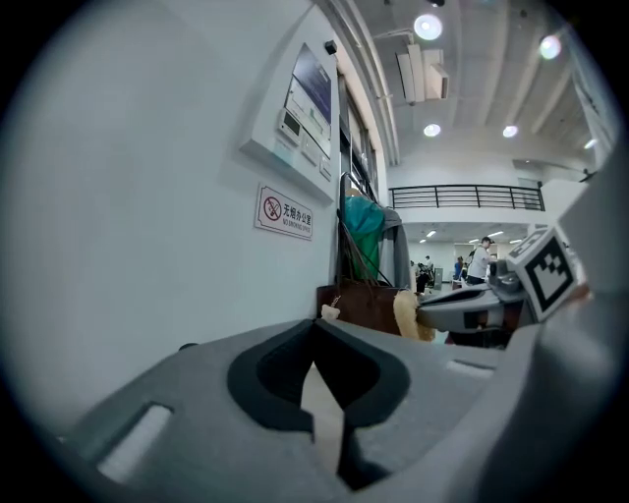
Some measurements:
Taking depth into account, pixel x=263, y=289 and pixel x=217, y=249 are 15 cm apart.
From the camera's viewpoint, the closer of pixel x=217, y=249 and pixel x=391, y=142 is pixel x=217, y=249.
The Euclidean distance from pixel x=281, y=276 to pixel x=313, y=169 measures 36 cm.
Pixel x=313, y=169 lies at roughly 47 cm from the camera.
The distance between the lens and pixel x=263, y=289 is 36 cm.
